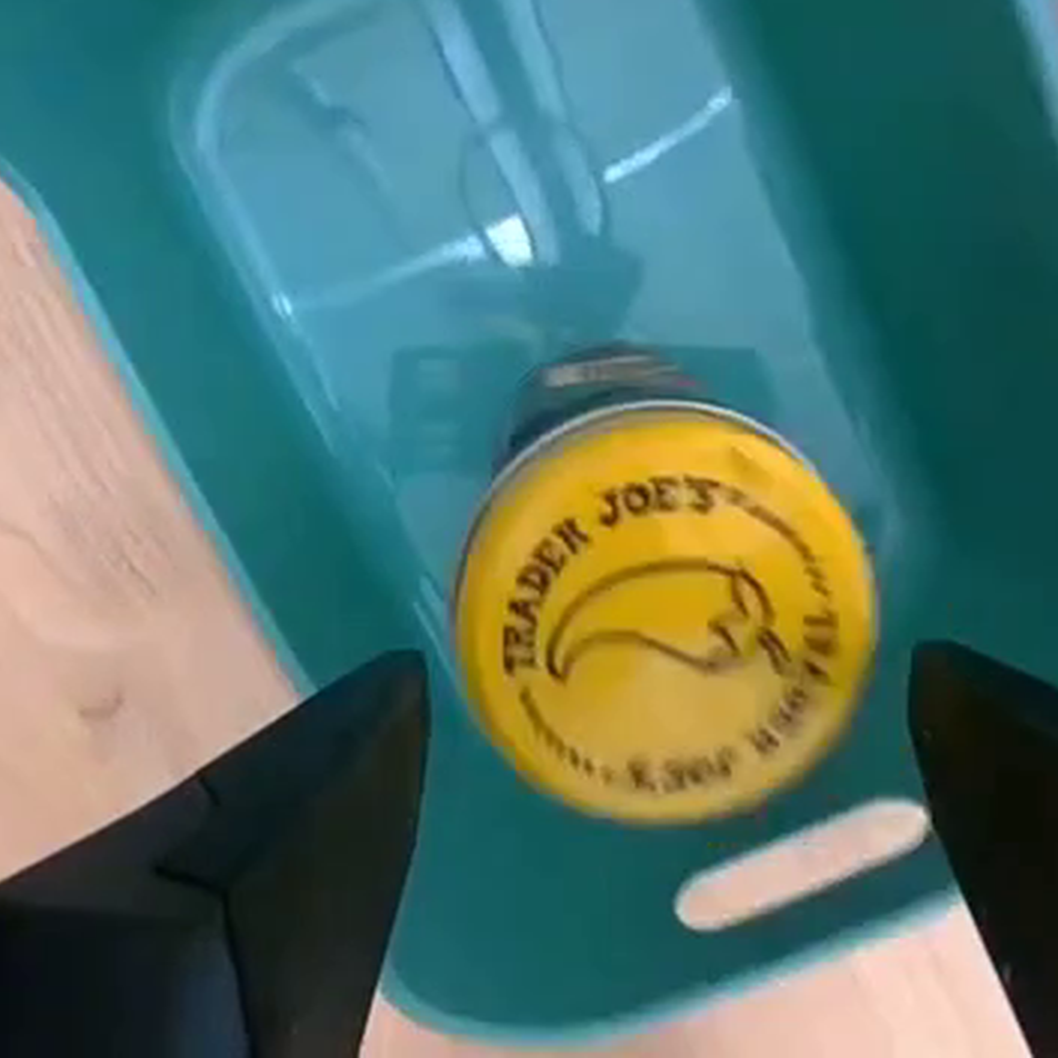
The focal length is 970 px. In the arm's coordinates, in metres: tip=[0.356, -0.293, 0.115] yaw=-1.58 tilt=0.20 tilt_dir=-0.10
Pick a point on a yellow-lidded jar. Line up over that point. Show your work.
Yellow-lidded jar: pixel (660, 639)
Spot straight below the gripper: (664, 688)
Offset right in the picture ≈ -0.001 m
Offset up in the picture ≈ 0.006 m
Picture right, in the arm's axes = (cos(yaw), sin(yaw)) = (cos(-1.58), sin(-1.58)) = (-0.009, -1.000)
Picture up, in the arm's axes = (-sin(yaw), cos(yaw)) = (1.000, -0.009)
Move = offset right × picture right + offset up × picture up = -0.001 × (-0.009, -1.000) + 0.006 × (1.000, -0.009) = (0.006, 0.001) m
Goal = tip + move = (0.356, -0.293) + (0.006, 0.001) = (0.362, -0.292) m
Distance to move = √(0.006² + 0.001²) = 0.006 m
Lined up before the move (within 0.02 m)? 0.006 < 0.02, so yes
